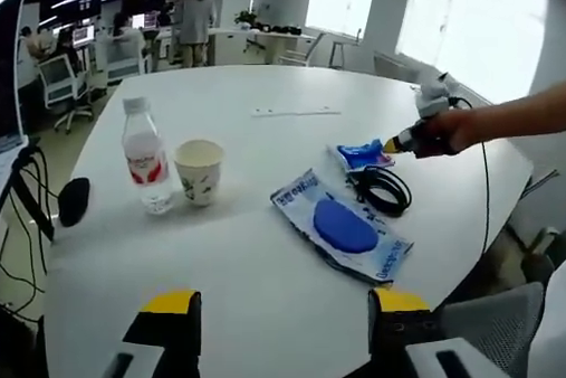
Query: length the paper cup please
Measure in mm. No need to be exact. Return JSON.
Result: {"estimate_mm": 91}
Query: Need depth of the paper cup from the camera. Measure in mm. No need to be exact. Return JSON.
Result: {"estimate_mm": 289}
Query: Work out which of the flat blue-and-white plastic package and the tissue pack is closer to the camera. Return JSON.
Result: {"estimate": "flat blue-and-white plastic package"}
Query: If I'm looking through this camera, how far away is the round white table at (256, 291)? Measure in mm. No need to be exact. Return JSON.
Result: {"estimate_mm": 259}
